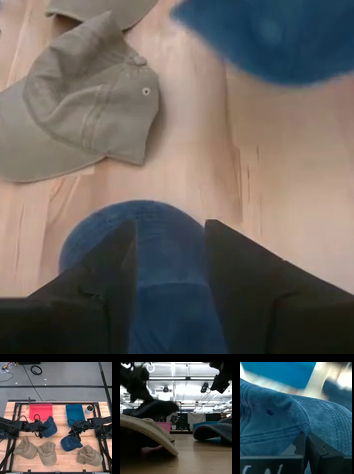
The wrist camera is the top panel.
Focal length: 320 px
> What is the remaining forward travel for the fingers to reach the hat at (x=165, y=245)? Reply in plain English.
Along the tool axis, the hat at (x=165, y=245) sits beyond the tool tip by 11.7 centimeters.
